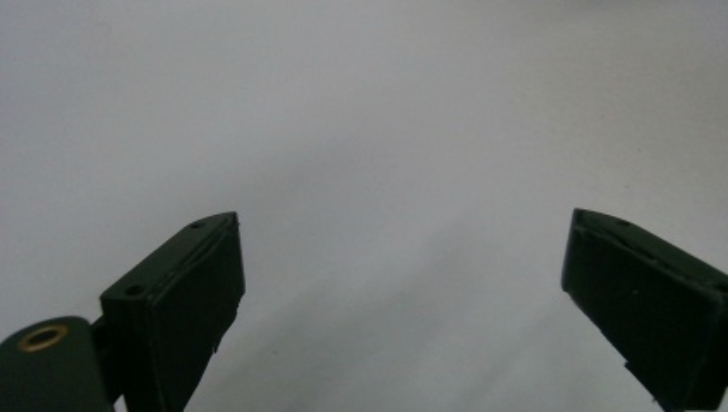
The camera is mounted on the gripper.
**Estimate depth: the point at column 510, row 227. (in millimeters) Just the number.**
157

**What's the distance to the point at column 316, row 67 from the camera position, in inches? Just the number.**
8.6

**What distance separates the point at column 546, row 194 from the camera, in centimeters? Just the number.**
16.9

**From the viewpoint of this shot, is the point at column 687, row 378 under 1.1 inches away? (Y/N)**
N

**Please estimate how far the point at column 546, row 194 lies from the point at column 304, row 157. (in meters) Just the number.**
0.112

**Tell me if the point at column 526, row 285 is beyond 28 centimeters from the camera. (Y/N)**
N

